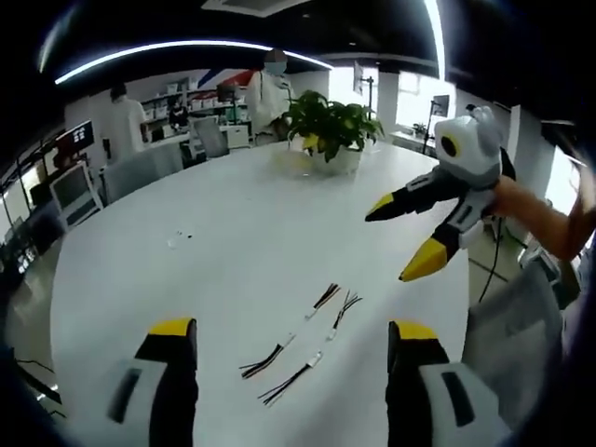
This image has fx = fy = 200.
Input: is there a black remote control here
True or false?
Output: False
Input: What's the depth to the white table at (233, 232)? (Use 'unknown' if it's out of view.)
Output: 43.5 cm
